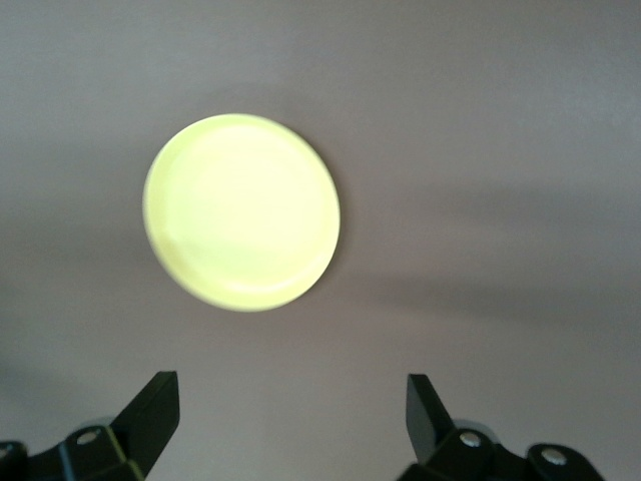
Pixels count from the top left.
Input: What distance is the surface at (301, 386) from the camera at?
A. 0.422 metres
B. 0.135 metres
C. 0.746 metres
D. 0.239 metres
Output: A
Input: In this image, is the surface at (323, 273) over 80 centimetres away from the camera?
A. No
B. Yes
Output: A
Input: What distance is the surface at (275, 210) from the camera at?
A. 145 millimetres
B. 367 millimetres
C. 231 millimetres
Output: B
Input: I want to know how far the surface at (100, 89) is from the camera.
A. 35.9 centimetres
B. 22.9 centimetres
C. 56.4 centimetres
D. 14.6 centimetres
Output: A
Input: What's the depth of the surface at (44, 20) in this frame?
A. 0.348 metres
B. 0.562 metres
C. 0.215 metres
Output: A
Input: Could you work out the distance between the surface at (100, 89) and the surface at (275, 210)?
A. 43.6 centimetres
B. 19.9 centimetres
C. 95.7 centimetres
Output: B
